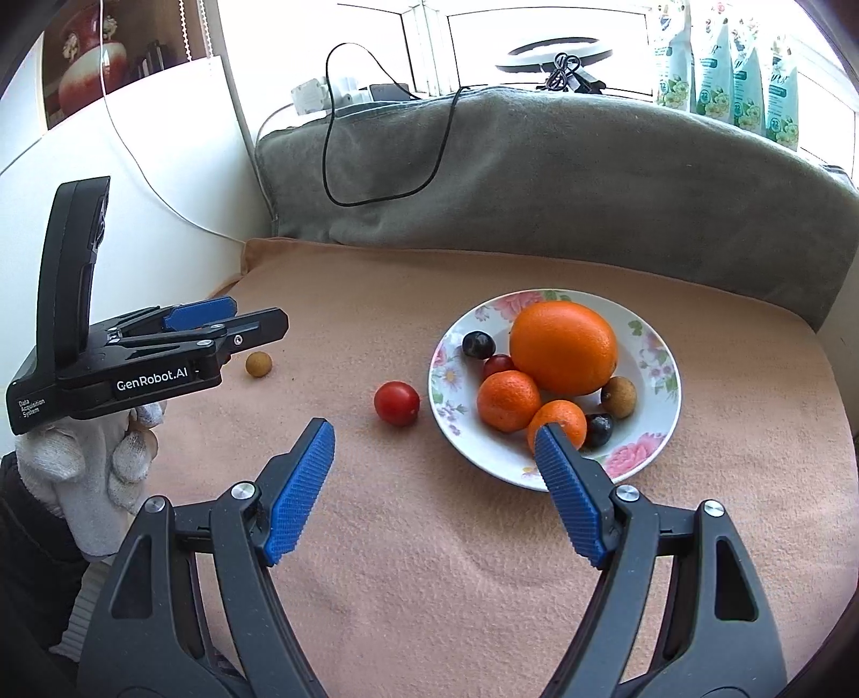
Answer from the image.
What's the red tomato at x=398, y=401's width? Roughly is fine.

32 mm

